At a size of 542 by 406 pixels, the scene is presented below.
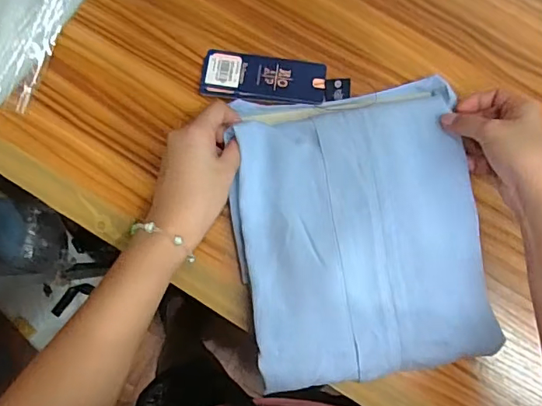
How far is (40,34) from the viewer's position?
1.471 ft

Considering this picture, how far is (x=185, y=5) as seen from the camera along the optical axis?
501 millimetres

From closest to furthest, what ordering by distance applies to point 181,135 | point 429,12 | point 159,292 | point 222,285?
point 159,292 → point 181,135 → point 222,285 → point 429,12

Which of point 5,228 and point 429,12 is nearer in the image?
point 429,12

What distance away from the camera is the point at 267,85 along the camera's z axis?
48.2 centimetres

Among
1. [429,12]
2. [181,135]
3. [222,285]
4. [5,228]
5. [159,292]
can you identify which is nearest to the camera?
[159,292]

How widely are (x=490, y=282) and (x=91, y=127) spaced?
419 mm

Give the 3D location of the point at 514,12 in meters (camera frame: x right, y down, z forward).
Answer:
(0.251, -0.197, 0.508)

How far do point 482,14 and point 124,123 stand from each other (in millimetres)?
380

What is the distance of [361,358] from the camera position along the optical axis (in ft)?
1.38

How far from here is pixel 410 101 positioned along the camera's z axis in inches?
18.58

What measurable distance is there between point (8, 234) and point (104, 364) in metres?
0.37

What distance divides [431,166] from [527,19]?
209 mm

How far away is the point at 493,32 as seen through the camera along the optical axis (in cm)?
50.3

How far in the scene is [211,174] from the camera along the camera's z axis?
0.40 metres

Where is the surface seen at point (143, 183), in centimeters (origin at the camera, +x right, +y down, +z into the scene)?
(-12.1, -1.8, 46.7)

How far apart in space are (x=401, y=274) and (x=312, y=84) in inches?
7.92

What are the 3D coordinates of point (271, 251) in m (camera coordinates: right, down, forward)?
(0.001, 0.042, 0.430)

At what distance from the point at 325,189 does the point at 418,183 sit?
3.23 inches

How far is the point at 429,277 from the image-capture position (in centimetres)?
42.2

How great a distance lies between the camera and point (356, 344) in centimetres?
42.0

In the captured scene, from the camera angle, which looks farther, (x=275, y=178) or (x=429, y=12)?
(x=429, y=12)

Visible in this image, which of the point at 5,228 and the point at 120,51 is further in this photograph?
the point at 5,228
